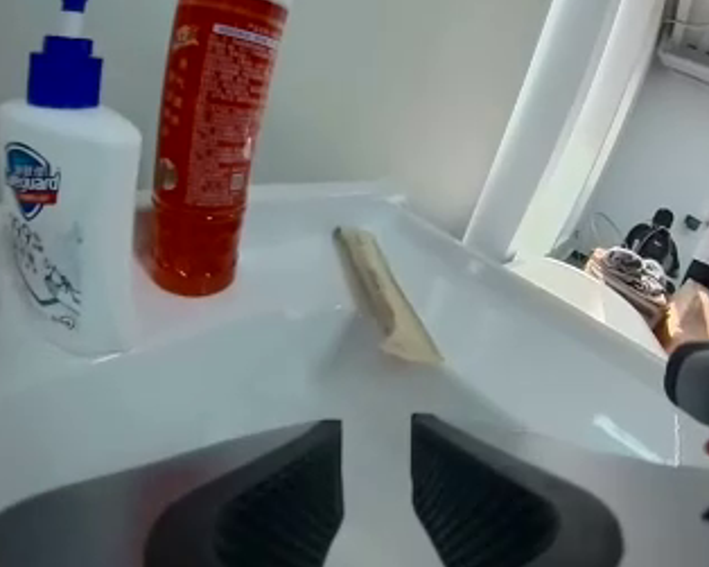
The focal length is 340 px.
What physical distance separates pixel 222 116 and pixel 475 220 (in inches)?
46.02

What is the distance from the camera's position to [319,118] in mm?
465

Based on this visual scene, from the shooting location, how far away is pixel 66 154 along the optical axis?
9.9 centimetres

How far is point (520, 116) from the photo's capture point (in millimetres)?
968

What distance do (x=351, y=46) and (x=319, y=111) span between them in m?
0.108

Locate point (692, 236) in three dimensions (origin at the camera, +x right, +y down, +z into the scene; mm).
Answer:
(3240, -389, 2391)

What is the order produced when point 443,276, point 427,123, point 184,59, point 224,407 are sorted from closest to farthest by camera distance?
point 184,59 < point 224,407 < point 443,276 < point 427,123

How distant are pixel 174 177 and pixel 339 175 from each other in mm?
421

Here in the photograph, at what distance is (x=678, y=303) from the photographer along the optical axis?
1.549 m

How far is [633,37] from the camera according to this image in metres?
1.271

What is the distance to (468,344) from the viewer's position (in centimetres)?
30.0

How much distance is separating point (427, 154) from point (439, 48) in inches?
9.39

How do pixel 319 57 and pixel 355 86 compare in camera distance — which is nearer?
pixel 319 57

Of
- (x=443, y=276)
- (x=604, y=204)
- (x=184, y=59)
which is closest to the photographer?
(x=184, y=59)

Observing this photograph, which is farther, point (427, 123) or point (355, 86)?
point (427, 123)

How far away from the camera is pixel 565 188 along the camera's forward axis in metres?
1.782

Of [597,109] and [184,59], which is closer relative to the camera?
[184,59]

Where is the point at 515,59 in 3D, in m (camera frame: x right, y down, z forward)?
(0.456, -0.634, 0.786)

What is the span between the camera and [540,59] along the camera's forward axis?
33.82 inches

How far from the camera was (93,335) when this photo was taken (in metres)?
0.144

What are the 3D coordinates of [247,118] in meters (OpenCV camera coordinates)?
(-0.059, -0.088, 0.167)

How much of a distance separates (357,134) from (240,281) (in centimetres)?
38.9
